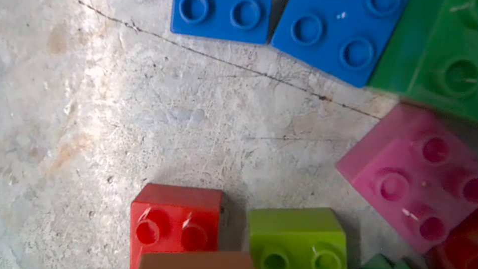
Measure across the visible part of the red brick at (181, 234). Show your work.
True size ≈ 3.1 cm
Edge pixels: (130, 230), (218, 237)
Apparent size = sqrt((218 - 130)^2 + (237 - 230)^2) = 88 px
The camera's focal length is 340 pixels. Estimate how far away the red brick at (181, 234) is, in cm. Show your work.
Depth = focal length * true size / apparent size = 340 * 3.1 / 88 = 12.0 cm
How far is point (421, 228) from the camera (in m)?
0.105
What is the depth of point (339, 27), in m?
0.102
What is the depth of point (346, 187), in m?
0.127
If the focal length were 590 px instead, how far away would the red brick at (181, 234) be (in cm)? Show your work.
Depth = focal length * true size / apparent size = 590 * 3.1 / 88 = 20.8 cm
